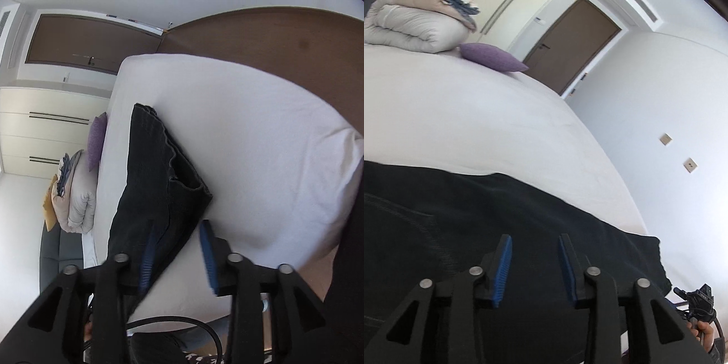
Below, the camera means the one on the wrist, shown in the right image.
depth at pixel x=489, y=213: 19.2 cm
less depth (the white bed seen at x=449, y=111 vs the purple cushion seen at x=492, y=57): the white bed
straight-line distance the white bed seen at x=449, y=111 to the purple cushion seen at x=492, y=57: 70.1 cm
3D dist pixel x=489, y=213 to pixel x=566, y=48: 337.4 cm
